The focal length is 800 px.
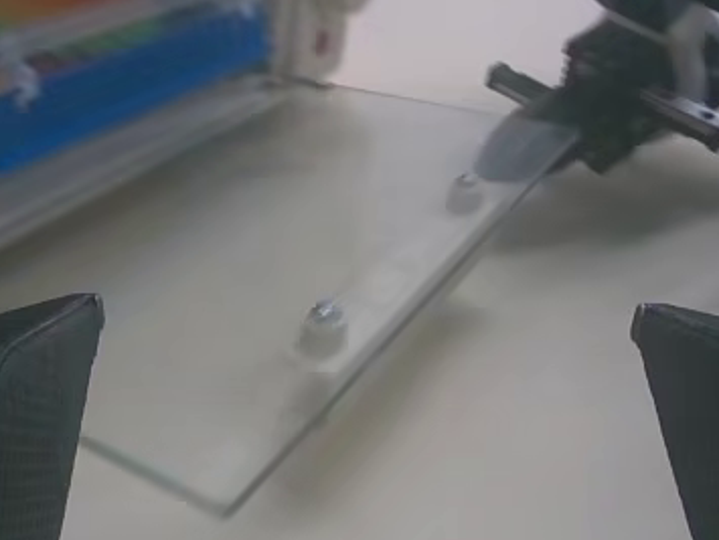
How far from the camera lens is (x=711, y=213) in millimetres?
389

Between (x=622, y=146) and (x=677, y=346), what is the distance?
1.002 feet

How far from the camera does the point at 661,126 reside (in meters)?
0.372

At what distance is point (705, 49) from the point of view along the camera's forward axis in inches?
14.38

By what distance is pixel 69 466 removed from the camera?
8.8cm

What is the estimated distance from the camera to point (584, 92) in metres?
0.370

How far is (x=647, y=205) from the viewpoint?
0.388m

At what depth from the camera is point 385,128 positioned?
417mm

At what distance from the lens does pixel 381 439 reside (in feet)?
0.790

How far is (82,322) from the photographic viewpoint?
91 mm

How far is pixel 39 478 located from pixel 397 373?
0.193 meters

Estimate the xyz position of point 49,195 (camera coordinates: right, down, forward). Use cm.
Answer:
(-10.4, -2.5, 26.2)

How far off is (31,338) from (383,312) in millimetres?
190

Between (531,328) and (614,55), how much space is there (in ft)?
0.472

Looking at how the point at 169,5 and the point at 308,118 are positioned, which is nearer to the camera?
the point at 169,5

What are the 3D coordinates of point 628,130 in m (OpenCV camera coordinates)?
(0.123, -0.064, 0.373)

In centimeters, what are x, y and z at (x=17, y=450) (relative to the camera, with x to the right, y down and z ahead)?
(-3.2, 1.7, 7.2)

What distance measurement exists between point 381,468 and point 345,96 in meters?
0.260

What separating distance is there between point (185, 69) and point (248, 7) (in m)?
0.053
